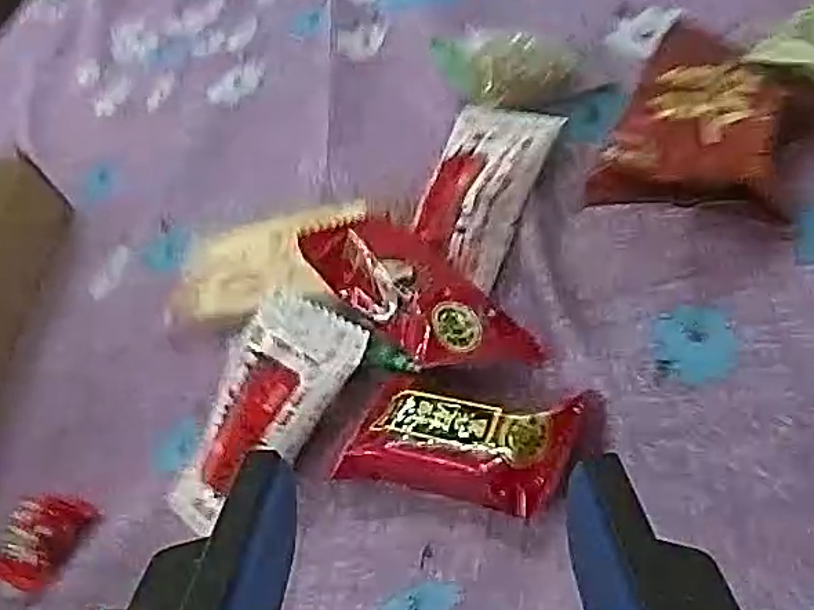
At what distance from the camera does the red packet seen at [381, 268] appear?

214 mm

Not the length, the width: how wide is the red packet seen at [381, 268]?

25 mm

